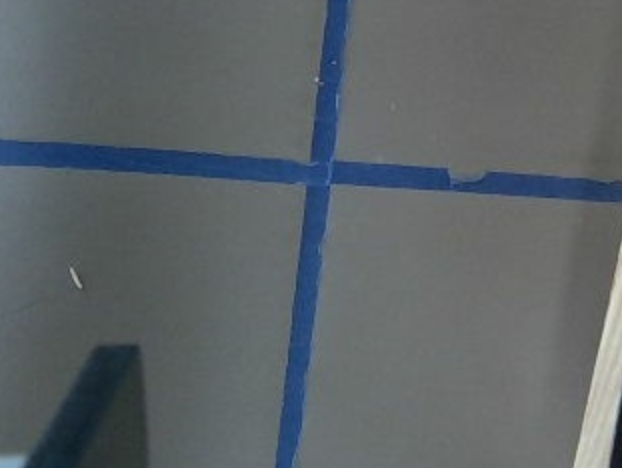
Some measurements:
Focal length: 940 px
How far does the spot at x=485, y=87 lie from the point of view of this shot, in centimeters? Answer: 37.4
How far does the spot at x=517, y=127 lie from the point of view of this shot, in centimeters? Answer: 38.2
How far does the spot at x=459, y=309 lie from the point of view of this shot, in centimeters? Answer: 40.4
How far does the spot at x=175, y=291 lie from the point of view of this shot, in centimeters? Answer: 38.4
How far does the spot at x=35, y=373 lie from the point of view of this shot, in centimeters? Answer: 38.7
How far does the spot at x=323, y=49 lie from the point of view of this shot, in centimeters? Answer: 36.0
